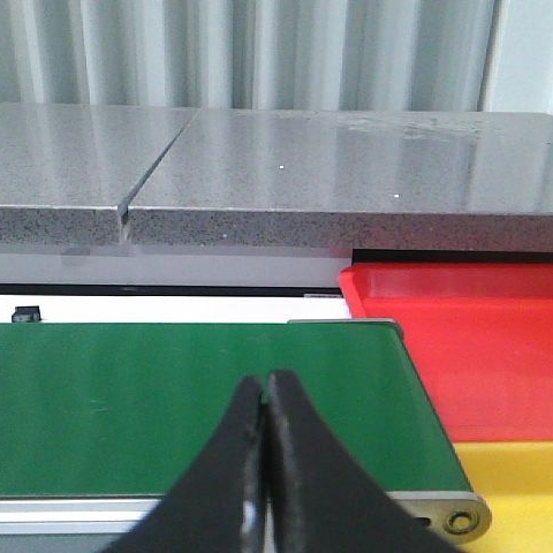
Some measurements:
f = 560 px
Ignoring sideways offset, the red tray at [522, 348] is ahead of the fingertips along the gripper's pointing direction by 32cm.
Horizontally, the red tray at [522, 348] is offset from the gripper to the right.
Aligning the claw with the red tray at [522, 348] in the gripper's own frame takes 22cm to the right and 16cm down.
